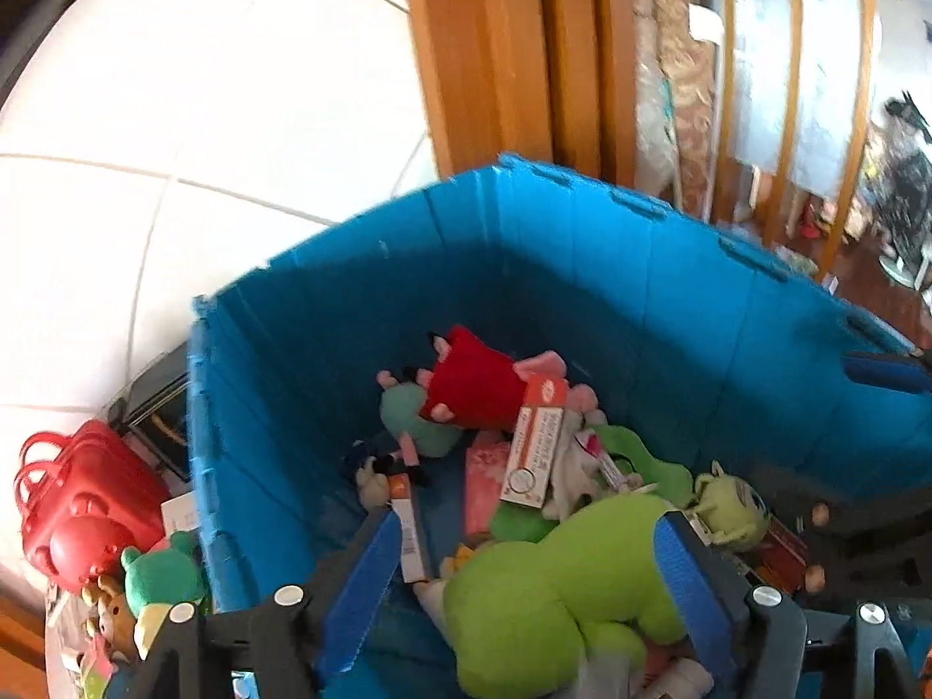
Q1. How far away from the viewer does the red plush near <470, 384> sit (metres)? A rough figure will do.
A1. 0.41 metres

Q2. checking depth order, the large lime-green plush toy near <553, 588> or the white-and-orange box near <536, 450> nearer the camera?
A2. the large lime-green plush toy

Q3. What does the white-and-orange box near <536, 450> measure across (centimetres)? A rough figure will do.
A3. 4 centimetres

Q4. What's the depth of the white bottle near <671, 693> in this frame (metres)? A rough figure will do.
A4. 0.25 metres

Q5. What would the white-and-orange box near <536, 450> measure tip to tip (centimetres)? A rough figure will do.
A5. 13 centimetres

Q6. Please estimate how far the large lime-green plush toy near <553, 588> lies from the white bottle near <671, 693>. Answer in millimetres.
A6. 144 millimetres

